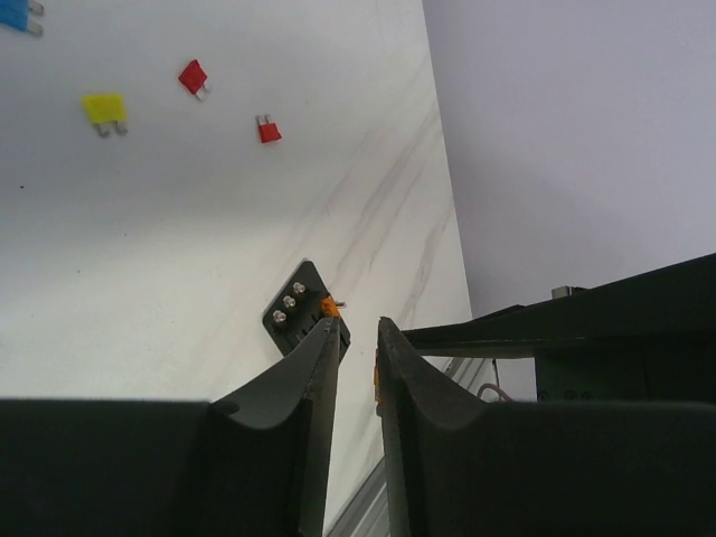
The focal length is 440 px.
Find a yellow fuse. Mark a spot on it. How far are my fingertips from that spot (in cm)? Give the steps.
Where the fingertips would meet: pixel (339, 323), depth ≈ 15.0 cm
Yellow fuse: pixel (105, 109), depth ≈ 21.5 cm
Ahead = object depth − fingertip depth = 21.5 − 15.0 = 6.5 cm
Right of the fingertips ≈ -11.9 cm
Down from the fingertips ≈ -9.8 cm
Straight-line distance = √(ahead² + right² + down²) = √(6.5² + (-11.9)² + (-9.8)²) = 16.7 cm
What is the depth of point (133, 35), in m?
0.232
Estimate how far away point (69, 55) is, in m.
0.203
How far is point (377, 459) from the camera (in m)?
0.423
